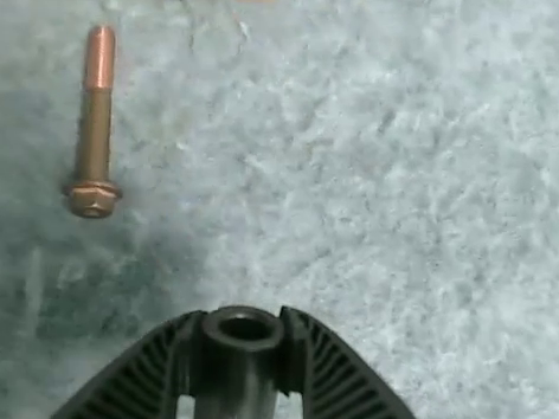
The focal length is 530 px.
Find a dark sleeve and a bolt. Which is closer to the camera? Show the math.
Dark sleeve: pixel (233, 395), depth ≈ 11.0 cm
Bolt: pixel (92, 118), depth ≈ 19.6 cm
Comparison: 11.0 < 19.6
Answer: dark sleeve
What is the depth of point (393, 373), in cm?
18.0
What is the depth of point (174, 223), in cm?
19.4
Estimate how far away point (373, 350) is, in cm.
18.2
